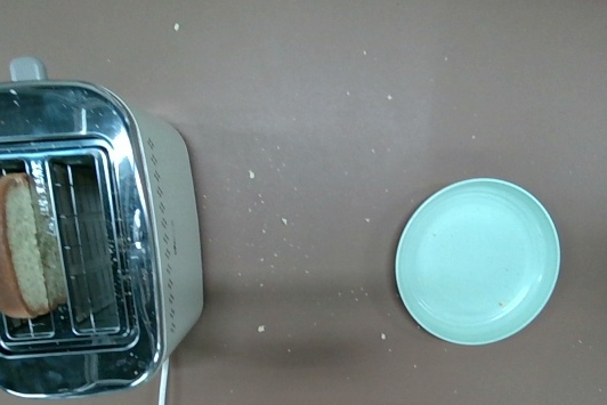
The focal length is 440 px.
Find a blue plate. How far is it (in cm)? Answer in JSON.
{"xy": [478, 253], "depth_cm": 53.7}
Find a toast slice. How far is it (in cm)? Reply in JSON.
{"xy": [17, 244], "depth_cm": 30.5}
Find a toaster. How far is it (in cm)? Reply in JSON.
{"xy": [108, 168], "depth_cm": 33.1}
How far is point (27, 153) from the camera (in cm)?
32.5
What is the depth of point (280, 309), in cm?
54.2
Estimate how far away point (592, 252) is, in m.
0.549
